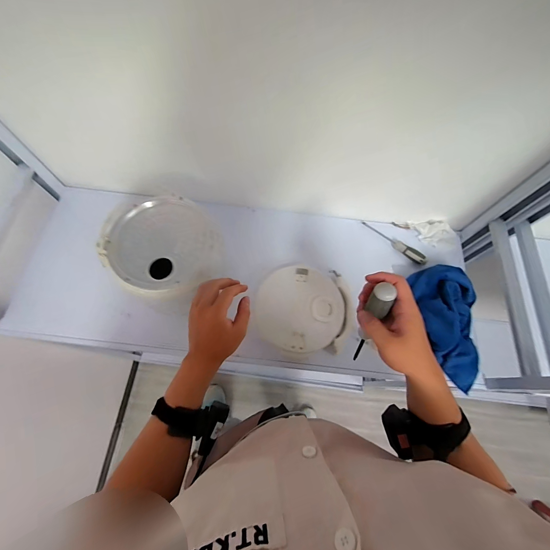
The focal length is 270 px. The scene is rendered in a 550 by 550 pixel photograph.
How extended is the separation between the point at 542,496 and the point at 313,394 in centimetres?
130.5

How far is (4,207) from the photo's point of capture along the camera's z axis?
626 mm

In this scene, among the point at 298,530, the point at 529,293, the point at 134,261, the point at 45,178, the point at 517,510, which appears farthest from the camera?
the point at 45,178

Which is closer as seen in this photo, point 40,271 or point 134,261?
point 134,261

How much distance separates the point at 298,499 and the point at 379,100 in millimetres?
813

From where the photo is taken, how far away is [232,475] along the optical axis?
282mm

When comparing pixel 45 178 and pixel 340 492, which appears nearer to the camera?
pixel 340 492

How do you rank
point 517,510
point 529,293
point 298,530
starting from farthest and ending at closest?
1. point 529,293
2. point 517,510
3. point 298,530

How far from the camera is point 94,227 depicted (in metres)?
0.869

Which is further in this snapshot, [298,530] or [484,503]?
[484,503]

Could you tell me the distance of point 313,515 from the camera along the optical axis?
0.215 metres

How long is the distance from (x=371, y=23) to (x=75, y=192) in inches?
34.95

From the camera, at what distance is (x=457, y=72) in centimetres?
61.6

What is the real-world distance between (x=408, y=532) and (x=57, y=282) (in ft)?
2.969

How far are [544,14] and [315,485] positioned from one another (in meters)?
0.813

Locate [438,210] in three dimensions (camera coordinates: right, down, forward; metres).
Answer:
(0.449, -0.178, 0.756)

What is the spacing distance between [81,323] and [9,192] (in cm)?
37.7

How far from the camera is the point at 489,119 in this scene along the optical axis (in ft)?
1.982

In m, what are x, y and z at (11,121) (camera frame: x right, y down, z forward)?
(-0.552, -0.321, 0.576)

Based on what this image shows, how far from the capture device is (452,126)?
65.1cm

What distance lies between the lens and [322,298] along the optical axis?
2.115 ft

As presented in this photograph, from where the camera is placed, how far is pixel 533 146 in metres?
0.570

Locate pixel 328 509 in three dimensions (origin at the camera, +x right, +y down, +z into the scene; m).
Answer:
(0.043, 0.186, 0.218)
